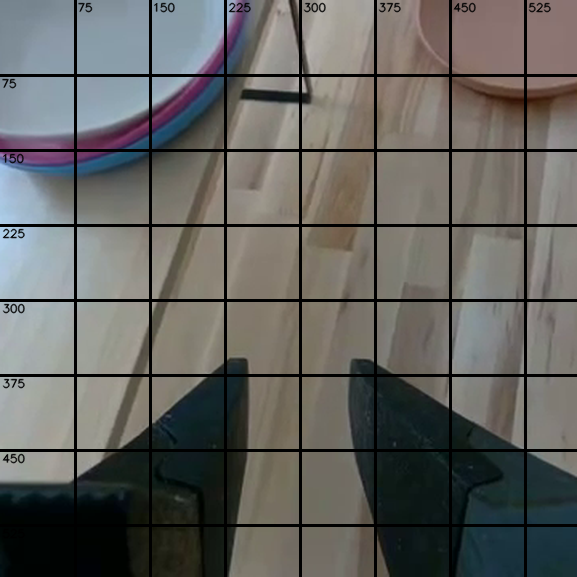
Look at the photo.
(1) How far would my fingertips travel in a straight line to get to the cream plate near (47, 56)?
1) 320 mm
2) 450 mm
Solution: 1)
